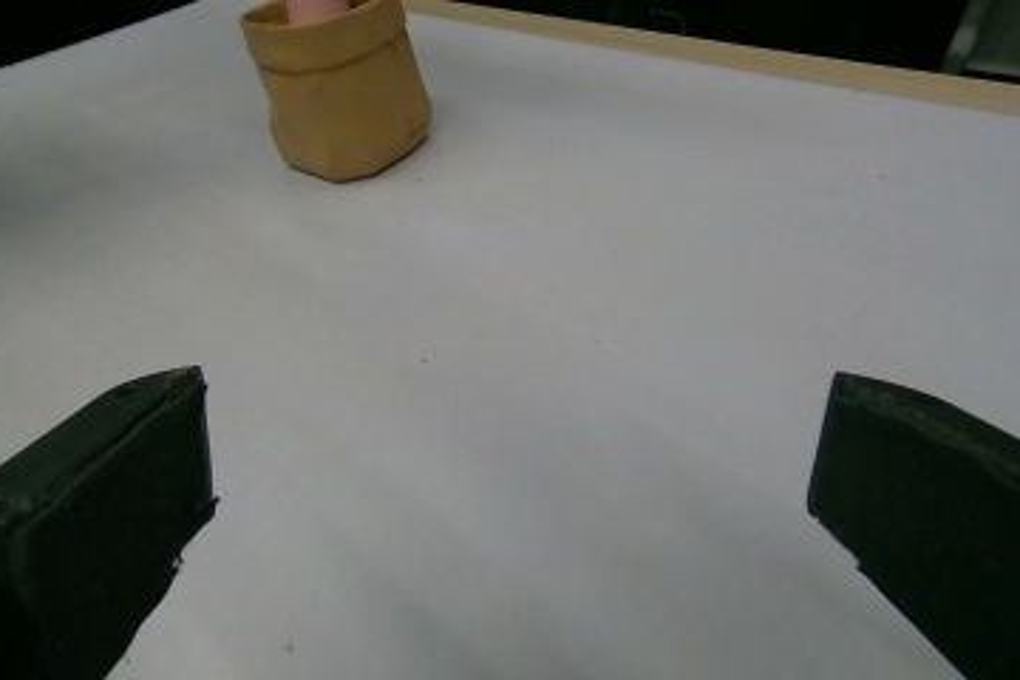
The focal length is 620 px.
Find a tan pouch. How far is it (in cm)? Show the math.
Position in the image: (335, 66)
Edge pixels: (272, 102), (414, 62)
Size in pixels = sqrt((414 - 272)^2 + (102 - 62)^2) = 148 px
Real size ≈ 7.2 cm
Depth = focal length * real size / size in pixels = 620 * 7.2 / 148 = 30.2 cm
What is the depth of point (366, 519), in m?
0.173
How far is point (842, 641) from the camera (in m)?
0.134
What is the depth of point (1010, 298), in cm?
19.9
